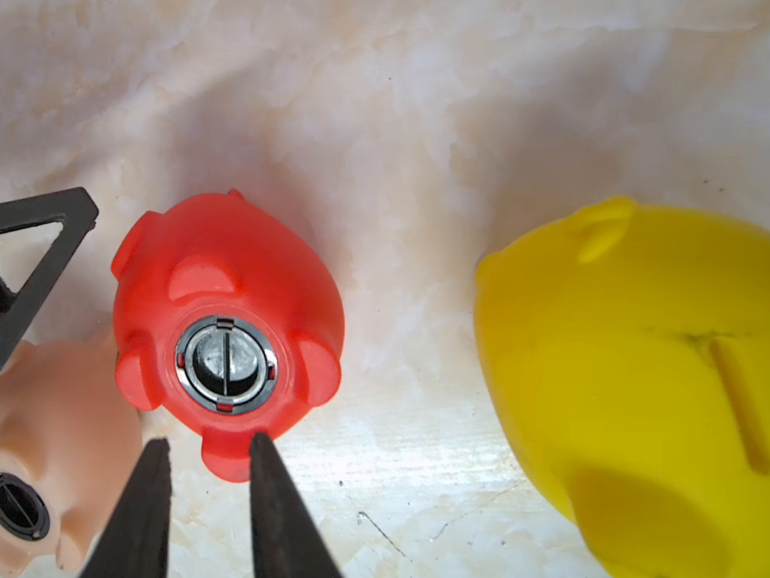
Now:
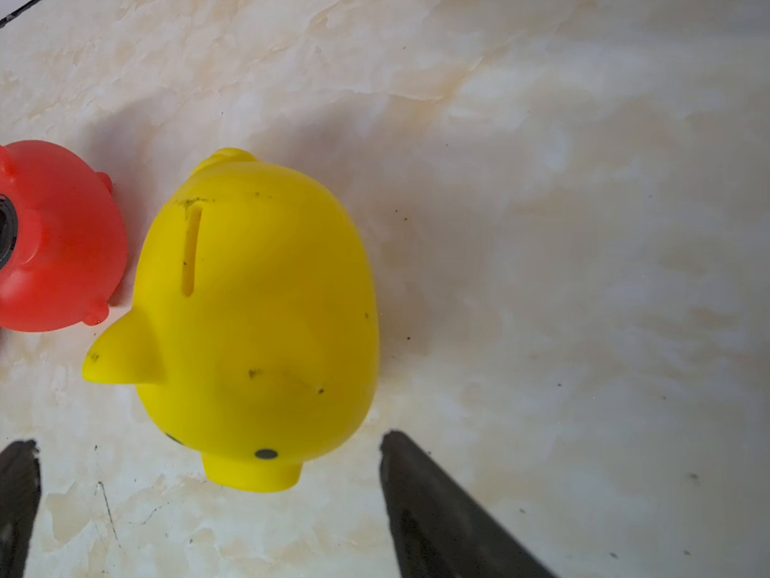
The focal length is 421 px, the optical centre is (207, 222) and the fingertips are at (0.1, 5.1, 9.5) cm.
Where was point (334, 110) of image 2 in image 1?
[581, 58]
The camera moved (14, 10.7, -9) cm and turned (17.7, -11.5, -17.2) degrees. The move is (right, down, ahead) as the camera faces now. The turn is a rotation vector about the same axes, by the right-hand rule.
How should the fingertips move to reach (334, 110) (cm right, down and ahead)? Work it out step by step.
Match in image 1: (581, 58)
Lens distortion: small
Without the rotation = (581, 58) rotated by (-17.7, 11.5, 17.2) degrees = (770, 325)
Parallax in x = 770 - 334 = 436 px
Pixels from centre = 770 - 207 = 563 px
Depth = (focal length * move right - pixels from centre * move ahead) / parallax = (421 * 14 - 563 * (-9)) / 436 = (5894 - (-5067)) / 436 = 10961 / 436 = 25.1 cm
Right of the camera ~ 7.6 cm
Down from the camera ~ -6.3 cm
Offset = (right, down, depth) - fingertips = (7.6, -6.3, 25.1) - (0.1, 5.1, 9.5) = (7.5, -11.4, 15.6) cm
Between the fingers? no
